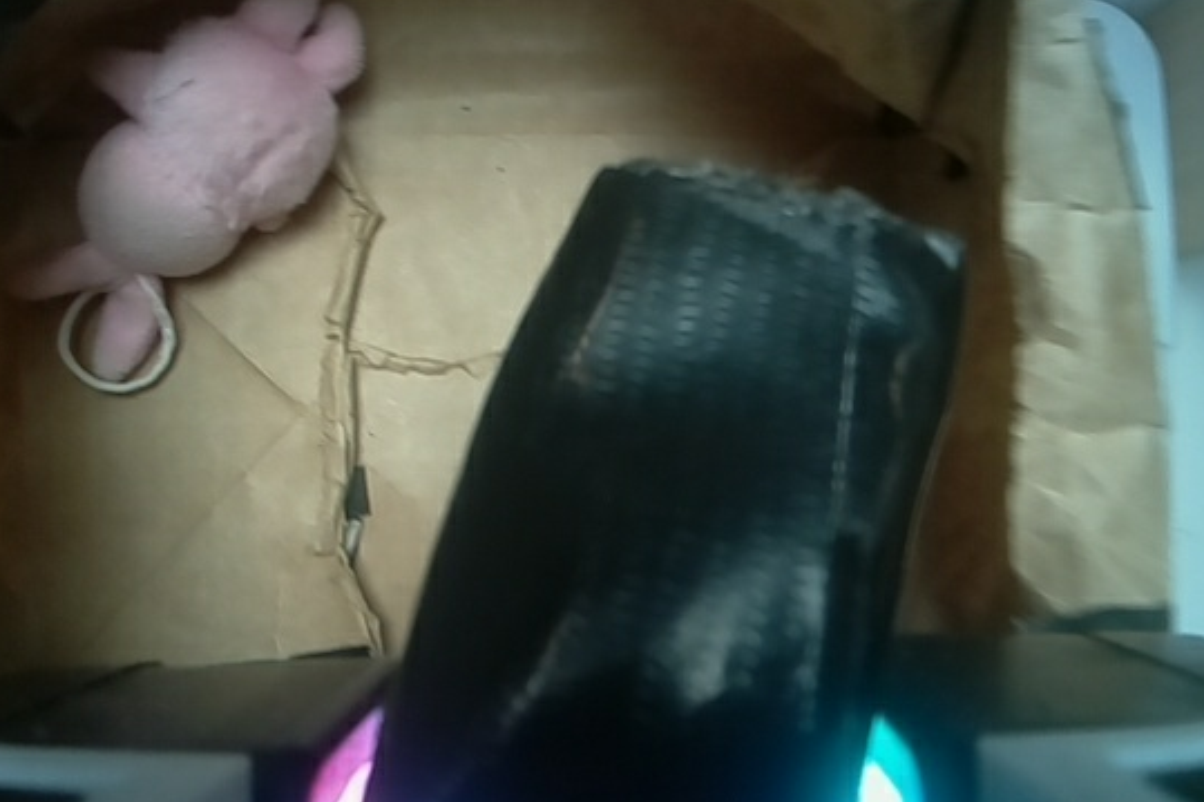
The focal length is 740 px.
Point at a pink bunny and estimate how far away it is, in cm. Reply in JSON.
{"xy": [193, 132], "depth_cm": 15.8}
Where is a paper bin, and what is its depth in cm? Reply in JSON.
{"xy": [1062, 345], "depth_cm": 10.4}
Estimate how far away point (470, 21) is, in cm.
18.9
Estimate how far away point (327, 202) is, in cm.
19.6
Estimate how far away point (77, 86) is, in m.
0.162
